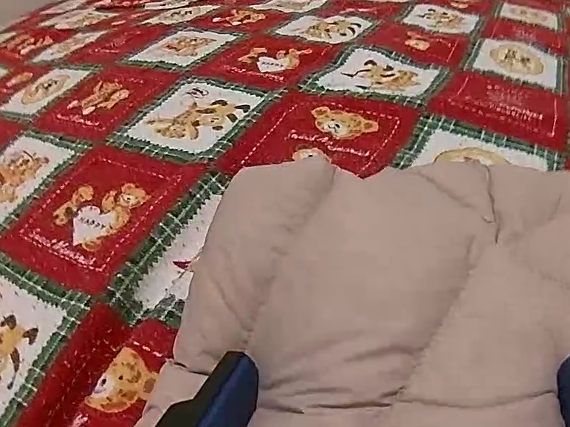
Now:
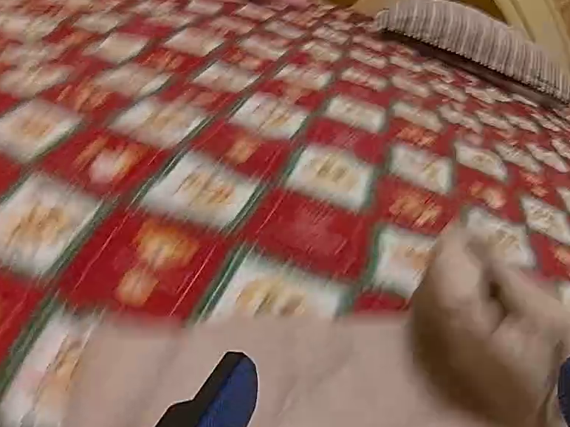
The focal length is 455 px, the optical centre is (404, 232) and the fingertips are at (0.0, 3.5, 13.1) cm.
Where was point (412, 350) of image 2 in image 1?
out of view
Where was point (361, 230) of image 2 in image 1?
[559, 106]
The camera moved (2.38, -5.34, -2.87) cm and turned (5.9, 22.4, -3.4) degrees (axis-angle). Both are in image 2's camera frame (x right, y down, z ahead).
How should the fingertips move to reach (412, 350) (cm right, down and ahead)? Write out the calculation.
Same point in image 1: out of view, so can't triangulate
Depth ≈ 25.1 cm
Right of the camera ≈ 0.4 cm
Down from the camera ≈ 6.7 cm
Offset = (right, down, depth) - fingertips = (0.4, 6.7, 25.1) - (0.0, 3.5, 13.1) = (0.4, 3.2, 12.0) cm
Between the fingers? no
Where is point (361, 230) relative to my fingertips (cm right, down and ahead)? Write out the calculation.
Same point in image 1: (559, 106)
Lens distortion: too large to triangulate
Depth ≈ 36.0 cm
Right of the camera = (x - centre x) · depth / focal length = (361 - 404) · 36.0 / 455 = -3.4 cm
Down from the camera = (y - centre y) · depth / focal length = (230 - 232) · 36.0 / 455 = -0.2 cm
Offset = (right, down, depth) - fingertips = (-3.4, -0.2, 36.0) - (0.0, 3.5, 13.1) = (-3.4, -3.7, 22.9) cm
Between the fingers? no
